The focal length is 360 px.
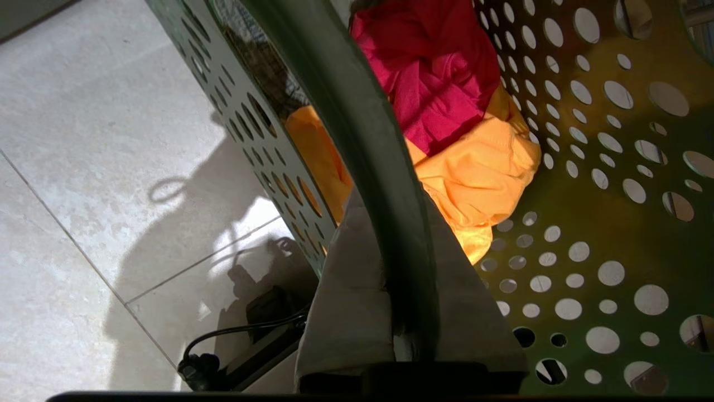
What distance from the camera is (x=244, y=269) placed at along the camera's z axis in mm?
664

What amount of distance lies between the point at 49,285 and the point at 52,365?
0.14 metres

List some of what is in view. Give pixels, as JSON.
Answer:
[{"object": "yellow garment", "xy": [479, 178]}]

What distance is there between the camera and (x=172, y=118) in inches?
24.09

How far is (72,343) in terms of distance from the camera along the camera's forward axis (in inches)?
24.14

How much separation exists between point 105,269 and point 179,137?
0.26 metres

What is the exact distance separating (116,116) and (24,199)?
189 millimetres

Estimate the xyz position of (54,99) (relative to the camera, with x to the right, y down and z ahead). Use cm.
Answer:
(-46.3, -16.1, 56.5)

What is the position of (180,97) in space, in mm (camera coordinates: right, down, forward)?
(-290, -177, 611)

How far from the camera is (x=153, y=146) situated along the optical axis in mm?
610

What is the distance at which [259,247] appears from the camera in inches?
26.31

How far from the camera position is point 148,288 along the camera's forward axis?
63.4cm

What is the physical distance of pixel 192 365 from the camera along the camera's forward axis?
426 millimetres

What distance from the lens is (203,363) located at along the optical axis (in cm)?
42.9

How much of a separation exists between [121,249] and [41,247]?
0.374 ft
